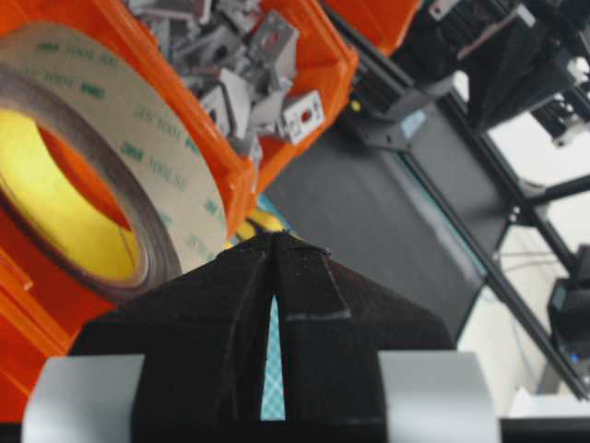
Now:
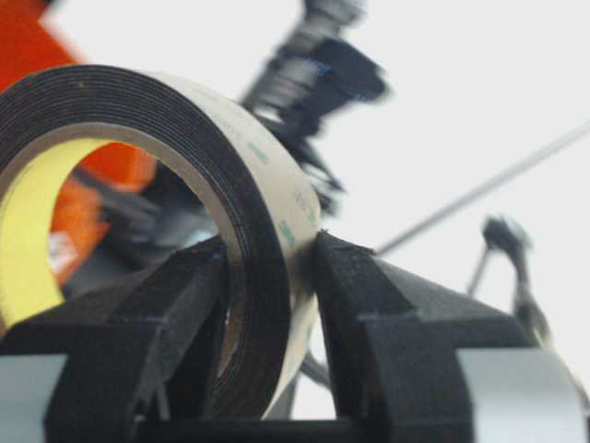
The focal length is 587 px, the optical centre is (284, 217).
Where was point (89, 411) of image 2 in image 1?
on the gripper
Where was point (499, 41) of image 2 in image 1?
out of view
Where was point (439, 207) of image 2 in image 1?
out of view
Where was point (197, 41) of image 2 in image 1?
out of view
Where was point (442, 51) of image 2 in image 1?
out of view
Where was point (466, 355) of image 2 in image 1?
on the gripper
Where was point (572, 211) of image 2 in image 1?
out of view
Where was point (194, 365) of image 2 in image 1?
on the gripper
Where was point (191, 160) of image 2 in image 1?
moved
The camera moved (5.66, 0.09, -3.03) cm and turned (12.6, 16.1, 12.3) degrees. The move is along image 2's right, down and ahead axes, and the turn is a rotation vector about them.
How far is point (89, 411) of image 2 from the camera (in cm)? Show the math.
Match in image 1: it moves with the camera, so can't triangulate
Depth ≈ 7.4 cm
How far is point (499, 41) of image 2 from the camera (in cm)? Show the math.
Match in image 1: out of view, so can't triangulate
Depth ≈ 93.5 cm
